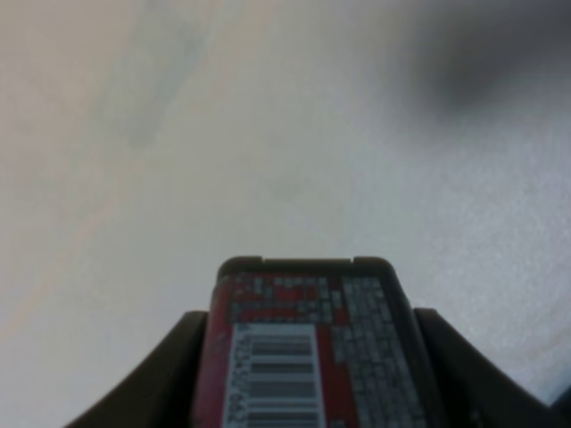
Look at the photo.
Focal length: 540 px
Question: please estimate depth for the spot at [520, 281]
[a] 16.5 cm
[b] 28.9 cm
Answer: [b]

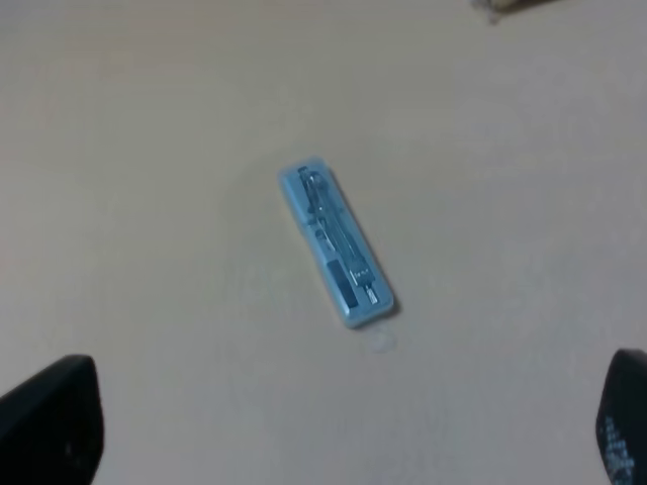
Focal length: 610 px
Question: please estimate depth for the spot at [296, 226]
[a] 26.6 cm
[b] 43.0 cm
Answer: [b]

